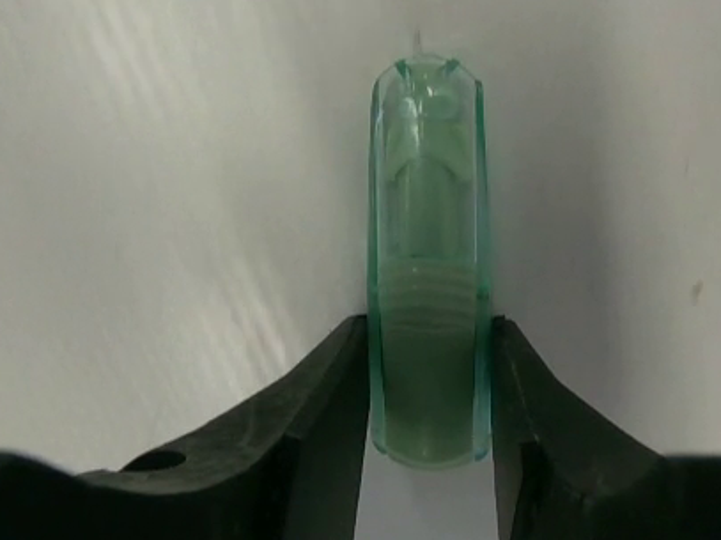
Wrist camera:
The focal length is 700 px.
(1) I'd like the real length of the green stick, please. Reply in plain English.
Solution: Best guess, 8.3 cm.
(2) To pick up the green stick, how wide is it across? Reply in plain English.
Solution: Approximately 2.3 cm.
